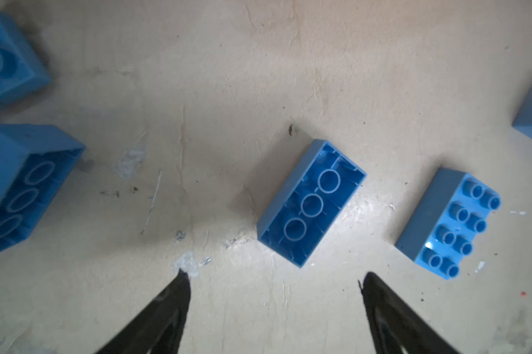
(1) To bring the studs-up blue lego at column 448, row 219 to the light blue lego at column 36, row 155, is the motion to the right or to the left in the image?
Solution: left
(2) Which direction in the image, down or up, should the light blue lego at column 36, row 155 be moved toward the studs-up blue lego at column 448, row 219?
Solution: down
